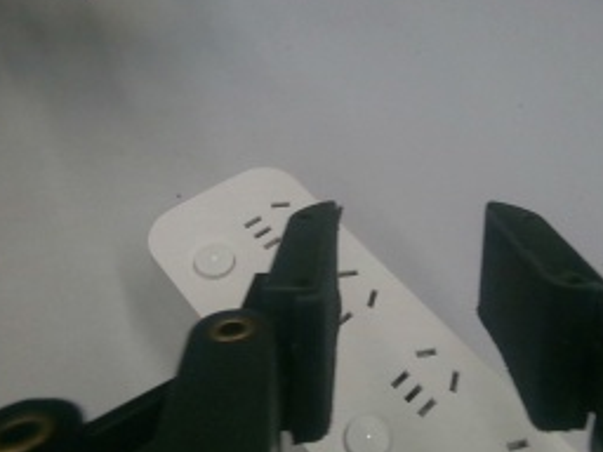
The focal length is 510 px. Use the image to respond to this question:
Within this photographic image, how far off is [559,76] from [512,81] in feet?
0.13

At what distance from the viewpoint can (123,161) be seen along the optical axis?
0.27 meters

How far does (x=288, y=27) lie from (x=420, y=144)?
0.436 ft

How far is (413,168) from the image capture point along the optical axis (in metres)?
0.28

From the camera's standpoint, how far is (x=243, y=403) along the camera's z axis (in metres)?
0.06

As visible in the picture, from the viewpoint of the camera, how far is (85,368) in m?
0.21

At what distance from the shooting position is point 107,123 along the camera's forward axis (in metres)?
0.28

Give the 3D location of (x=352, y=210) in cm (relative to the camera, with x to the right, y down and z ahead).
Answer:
(2.6, -0.8, 26.1)

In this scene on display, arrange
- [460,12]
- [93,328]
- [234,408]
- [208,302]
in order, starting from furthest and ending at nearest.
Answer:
[460,12], [93,328], [208,302], [234,408]

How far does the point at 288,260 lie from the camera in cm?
8.4

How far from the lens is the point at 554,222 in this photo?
26.6 cm

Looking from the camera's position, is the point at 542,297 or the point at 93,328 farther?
the point at 93,328

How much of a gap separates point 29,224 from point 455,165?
8.53 inches

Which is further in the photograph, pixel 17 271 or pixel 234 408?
pixel 17 271

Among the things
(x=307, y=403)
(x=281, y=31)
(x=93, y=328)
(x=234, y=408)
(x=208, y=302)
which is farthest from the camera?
(x=281, y=31)

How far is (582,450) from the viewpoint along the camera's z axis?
19.8cm

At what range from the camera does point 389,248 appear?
249 mm

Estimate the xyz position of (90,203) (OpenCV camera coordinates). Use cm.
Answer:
(-9.8, -1.1, 25.2)

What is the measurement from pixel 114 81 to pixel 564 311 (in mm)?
291

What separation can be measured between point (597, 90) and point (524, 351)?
33.3 cm

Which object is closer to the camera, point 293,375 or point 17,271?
point 293,375

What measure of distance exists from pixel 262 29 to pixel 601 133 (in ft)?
0.77

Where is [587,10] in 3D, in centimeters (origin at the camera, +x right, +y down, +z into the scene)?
(24.4, -18.4, 40.7)
